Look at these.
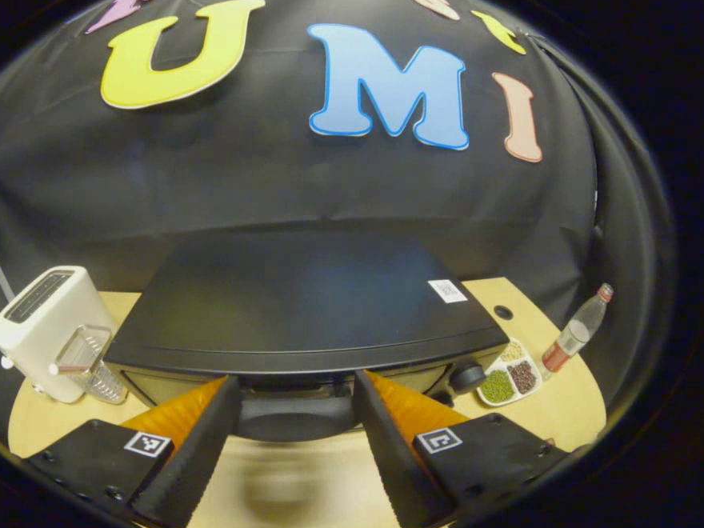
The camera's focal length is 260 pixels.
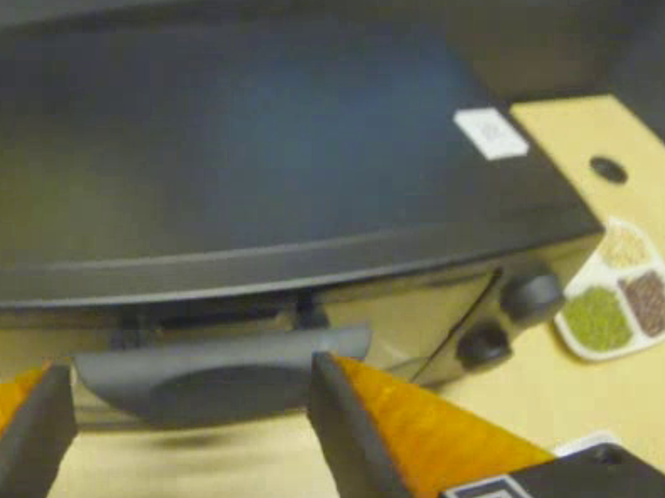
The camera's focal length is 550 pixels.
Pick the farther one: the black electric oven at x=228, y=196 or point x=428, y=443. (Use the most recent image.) the black electric oven at x=228, y=196
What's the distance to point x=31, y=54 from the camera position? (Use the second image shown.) 24.9 centimeters
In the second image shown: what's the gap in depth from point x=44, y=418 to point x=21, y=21 20.3 centimeters
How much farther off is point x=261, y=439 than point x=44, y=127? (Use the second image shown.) 10.6 centimeters
